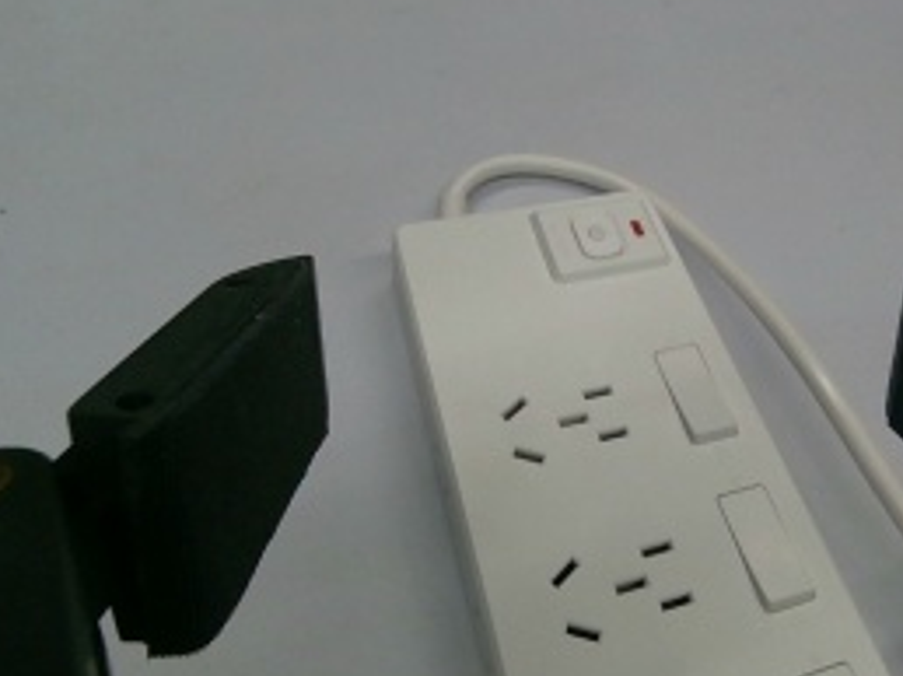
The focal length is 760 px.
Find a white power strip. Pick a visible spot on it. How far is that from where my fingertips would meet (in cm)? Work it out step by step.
Where the fingertips would meet: pixel (629, 338), depth ~ 11.2 cm
White power strip: pixel (659, 600), depth ~ 17.5 cm
Forward = object depth - fingertip depth = 17.5 - 11.2 = 6.3 cm
Right of the fingertips ~ 1.3 cm
Down from the fingertips ~ 6.4 cm
Straight-line distance = sqrt(forward**2 + right**2 + down**2) = sqrt(6.3**2 + 1.3**2 + 6.4**2) = 9.1 cm
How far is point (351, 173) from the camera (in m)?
0.275
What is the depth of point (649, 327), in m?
0.220
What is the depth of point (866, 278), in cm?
27.3
